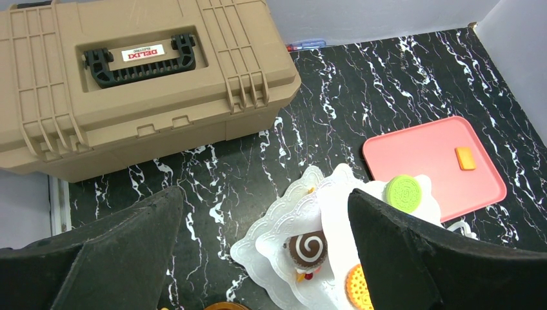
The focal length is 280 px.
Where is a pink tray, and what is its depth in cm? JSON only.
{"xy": [413, 152], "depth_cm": 64.6}
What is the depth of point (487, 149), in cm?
68.3
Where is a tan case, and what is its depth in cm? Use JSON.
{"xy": [82, 129], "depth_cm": 36.0}
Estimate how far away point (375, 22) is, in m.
0.72
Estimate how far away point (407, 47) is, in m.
0.76
